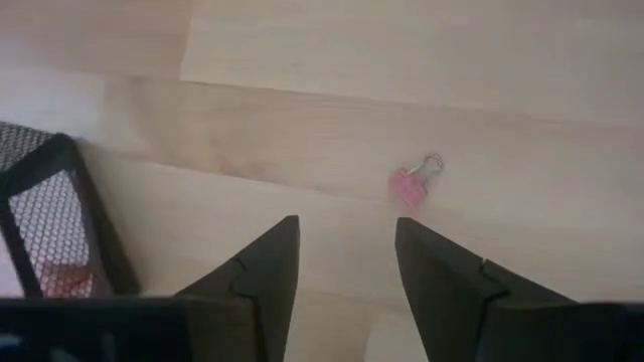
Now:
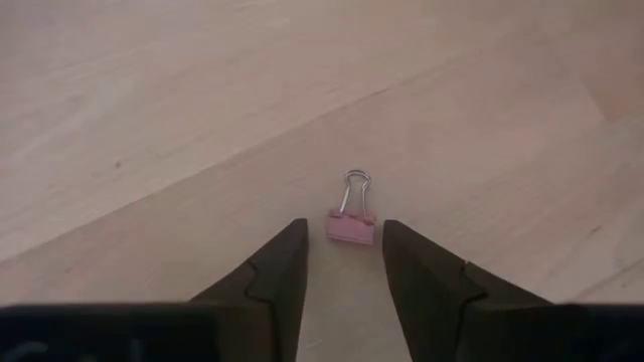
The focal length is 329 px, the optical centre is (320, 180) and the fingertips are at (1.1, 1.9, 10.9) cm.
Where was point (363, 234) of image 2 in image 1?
[413, 197]
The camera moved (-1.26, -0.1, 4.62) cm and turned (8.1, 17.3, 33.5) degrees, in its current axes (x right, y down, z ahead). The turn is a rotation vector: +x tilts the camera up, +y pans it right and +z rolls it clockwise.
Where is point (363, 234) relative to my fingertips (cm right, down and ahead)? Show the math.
Match in image 1: (413, 197)
Lens distortion: small
Without the rotation = (413, 197) rotated by (-8.1, -17.3, -33.5) degrees = (324, 215)
Disparity in x = 324 - 363 = -39 px
Pixels from centre = 324 - 320 = 4 px
Depth = (focal length × move right - pixels from centre × move ahead) / disparity = (329 × (-1.26) - 4 × 4.62) / (-39) = (-414.54 - 18.48) / (-39) = -433.02 / (-39) = 11.1 cm
Right of the camera = (x - centre x) × depth / focal length = (363 - 320) × 11.1 / 329 = 1.5 cm
Down from the camera = (y - centre y) × depth / focal length = (234 - 180) × 11.1 / 329 = 1.8 cm
Offset = (right, down, depth) - fingertips = (1.5, 1.8, 11.1) - (1.1, 1.9, 10.9) = (0.4, -0.1, 0.2) cm
If I closed now, would that point be between the fingertips? yes
